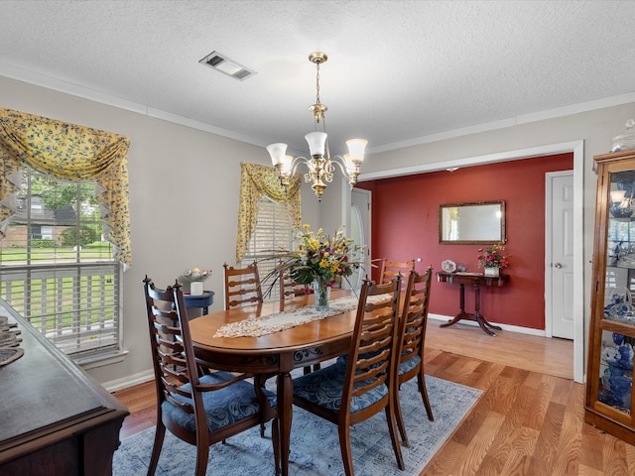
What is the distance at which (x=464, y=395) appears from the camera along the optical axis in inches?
114

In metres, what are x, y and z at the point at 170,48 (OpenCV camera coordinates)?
(-0.95, -1.22, 2.23)

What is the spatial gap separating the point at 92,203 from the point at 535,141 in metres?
4.12

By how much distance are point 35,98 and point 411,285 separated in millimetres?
3044

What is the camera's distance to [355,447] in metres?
2.17

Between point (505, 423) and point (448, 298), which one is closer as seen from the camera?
point (505, 423)

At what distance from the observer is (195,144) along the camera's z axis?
3.62 metres

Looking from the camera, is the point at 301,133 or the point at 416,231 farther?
the point at 416,231

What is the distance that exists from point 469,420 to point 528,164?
3.70 metres

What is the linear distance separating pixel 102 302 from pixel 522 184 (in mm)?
5202

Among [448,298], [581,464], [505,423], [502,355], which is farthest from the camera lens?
[448,298]

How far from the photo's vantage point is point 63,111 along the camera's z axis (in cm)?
273

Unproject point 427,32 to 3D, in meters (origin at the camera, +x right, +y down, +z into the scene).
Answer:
(0.65, -1.22, 2.06)

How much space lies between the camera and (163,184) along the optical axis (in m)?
3.35

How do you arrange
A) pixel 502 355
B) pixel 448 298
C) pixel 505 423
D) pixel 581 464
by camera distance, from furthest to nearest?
pixel 448 298
pixel 502 355
pixel 505 423
pixel 581 464

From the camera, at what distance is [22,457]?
586 millimetres

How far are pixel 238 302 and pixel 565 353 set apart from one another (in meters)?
3.75

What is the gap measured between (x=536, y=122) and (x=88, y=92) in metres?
4.04

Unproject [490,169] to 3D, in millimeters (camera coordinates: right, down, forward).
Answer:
(2529, -1007, 5066)

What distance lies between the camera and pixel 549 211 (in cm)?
460

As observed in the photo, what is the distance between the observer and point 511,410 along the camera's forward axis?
2.66m

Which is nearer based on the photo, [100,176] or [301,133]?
[100,176]

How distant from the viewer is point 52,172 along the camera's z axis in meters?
2.59
